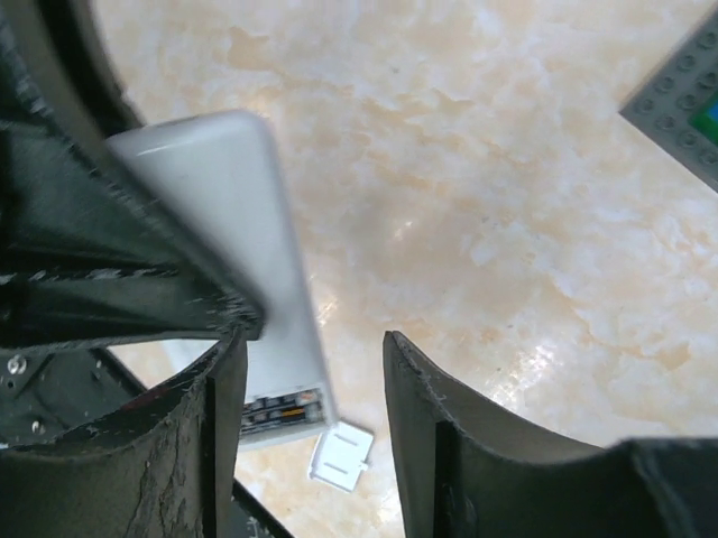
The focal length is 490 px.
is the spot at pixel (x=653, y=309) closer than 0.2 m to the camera No.
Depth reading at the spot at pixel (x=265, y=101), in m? The distance from the camera to the spot at pixel (x=265, y=101) is 0.34 m.
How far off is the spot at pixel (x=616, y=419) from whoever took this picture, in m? Relative to the camera, the spot at pixel (x=616, y=419) sits at a depth of 0.32 m.
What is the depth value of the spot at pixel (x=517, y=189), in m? The distance from the camera to the spot at pixel (x=517, y=189) is 0.32 m.
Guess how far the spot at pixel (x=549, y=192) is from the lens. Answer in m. The camera sees the spot at pixel (x=549, y=192) at a depth of 0.32 m.
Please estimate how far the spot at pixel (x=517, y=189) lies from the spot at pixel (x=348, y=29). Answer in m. The vector from the spot at pixel (x=517, y=189) to the spot at pixel (x=348, y=29) has a length of 0.16 m.
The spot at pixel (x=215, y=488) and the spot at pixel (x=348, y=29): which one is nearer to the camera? The spot at pixel (x=215, y=488) and the spot at pixel (x=348, y=29) differ in depth, and the closer of them is the spot at pixel (x=215, y=488).
